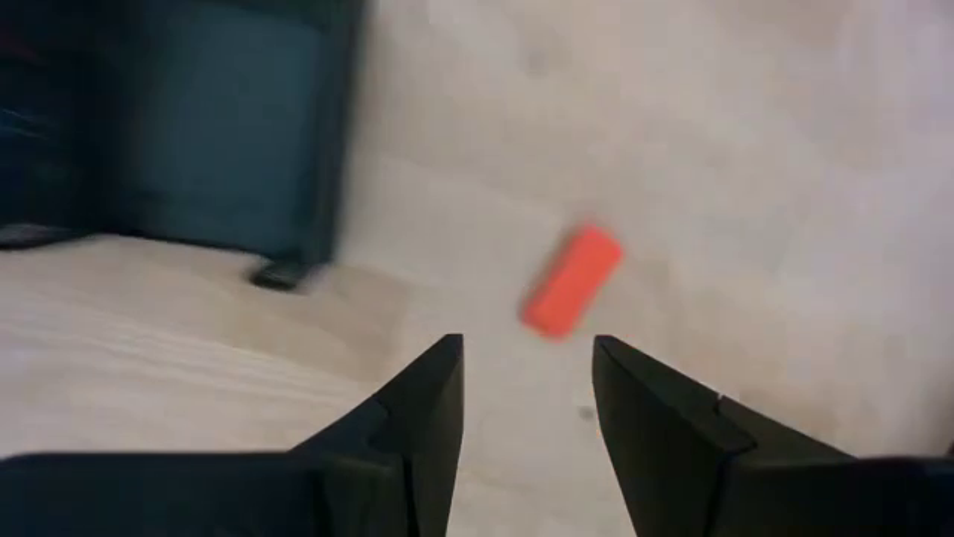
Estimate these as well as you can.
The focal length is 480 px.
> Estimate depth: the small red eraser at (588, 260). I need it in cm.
21.0 cm
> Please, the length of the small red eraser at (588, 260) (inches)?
2.0 in
